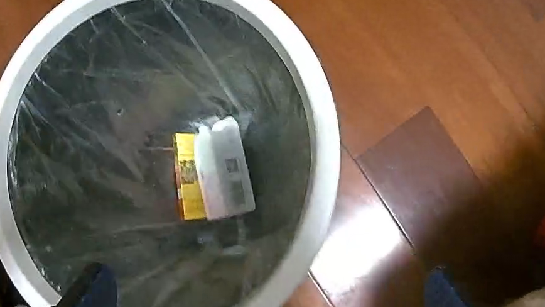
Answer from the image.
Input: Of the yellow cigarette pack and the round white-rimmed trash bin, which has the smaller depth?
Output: round white-rimmed trash bin
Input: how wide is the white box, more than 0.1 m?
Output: no
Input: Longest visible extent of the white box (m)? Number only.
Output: 0.104
